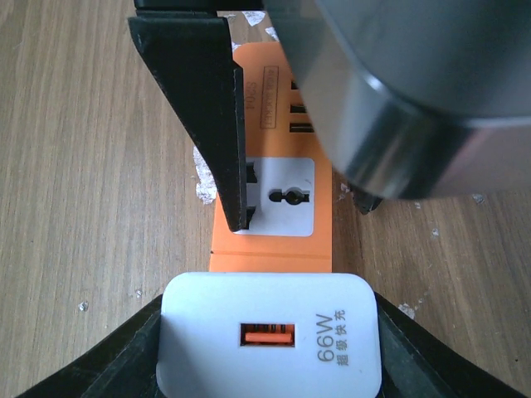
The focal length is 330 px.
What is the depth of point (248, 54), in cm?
15.5
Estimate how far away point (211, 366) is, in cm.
7.2
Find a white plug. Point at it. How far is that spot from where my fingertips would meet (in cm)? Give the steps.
Where the fingertips would meet: at (268, 311), depth ≈ 9.6 cm
White plug: at (255, 335), depth ≈ 7.5 cm
Ahead = object depth − fingertip depth = 7.5 − 9.6 = -2.1 cm
Right of the fingertips ≈ -0.3 cm
Down from the fingertips ≈ -0.2 cm
Total distance = √(ahead² + right² + down²) = √((-2.1)² + (-0.3)² + (-0.2)²) = 2.1 cm
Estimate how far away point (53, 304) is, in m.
0.160
